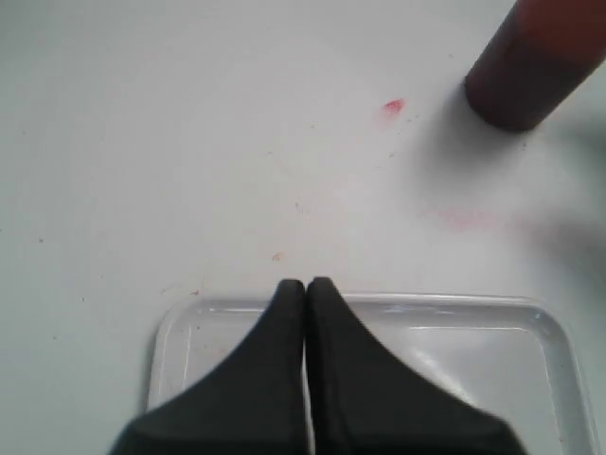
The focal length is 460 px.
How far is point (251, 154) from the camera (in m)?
0.342
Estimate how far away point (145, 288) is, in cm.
29.4
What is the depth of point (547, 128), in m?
0.380
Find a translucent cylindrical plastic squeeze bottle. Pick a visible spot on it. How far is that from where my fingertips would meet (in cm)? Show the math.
Where the fingertips would meet: at (307, 330), depth ≈ 12.0 cm
Translucent cylindrical plastic squeeze bottle: at (530, 67), depth ≈ 31.3 cm
Ahead = object depth - fingertip depth = 31.3 - 12.0 = 19.3 cm
Right of the fingertips ≈ 15.1 cm
Down from the fingertips ≈ -12.4 cm
Straight-line distance = √(ahead² + right² + down²) = √(19.3² + 15.1² + (-12.4)²) = 27.5 cm
